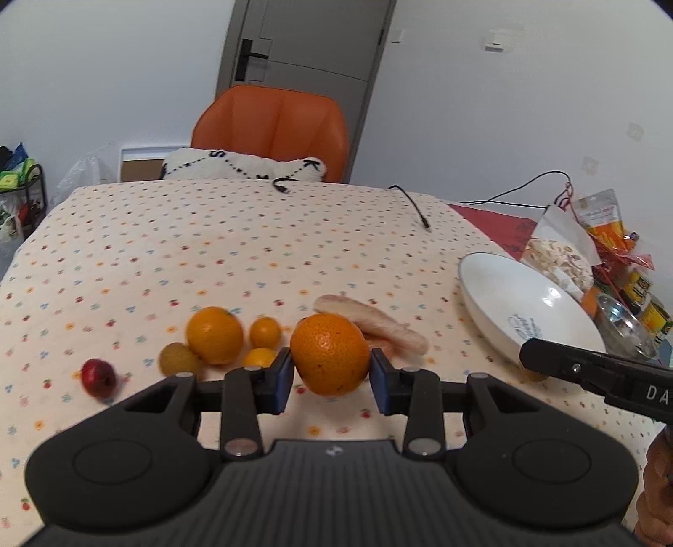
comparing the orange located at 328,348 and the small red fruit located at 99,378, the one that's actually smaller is the small red fruit.
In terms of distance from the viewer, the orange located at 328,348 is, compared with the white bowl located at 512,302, closer.
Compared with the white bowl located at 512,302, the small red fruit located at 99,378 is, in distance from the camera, closer.
